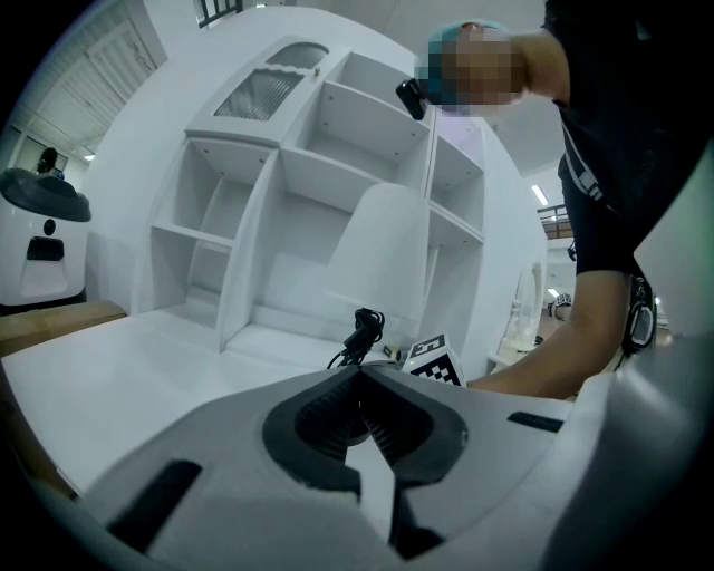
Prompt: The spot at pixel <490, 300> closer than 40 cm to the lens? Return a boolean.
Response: False

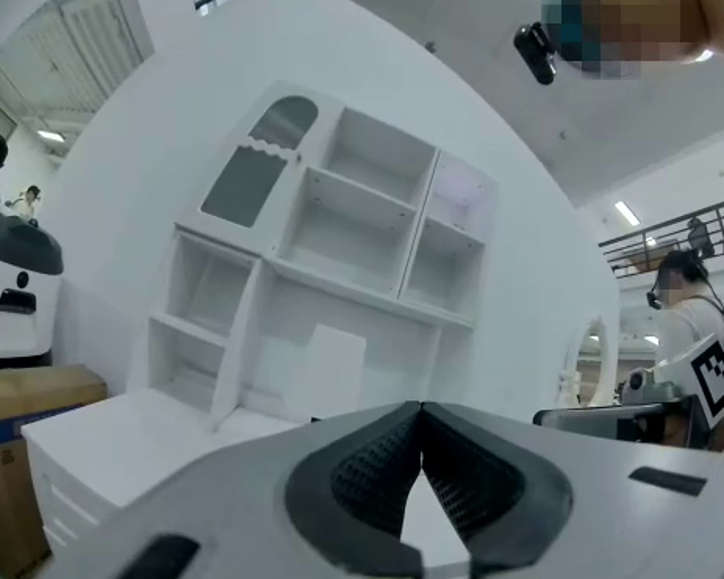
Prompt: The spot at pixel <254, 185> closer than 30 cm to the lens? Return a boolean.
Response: False

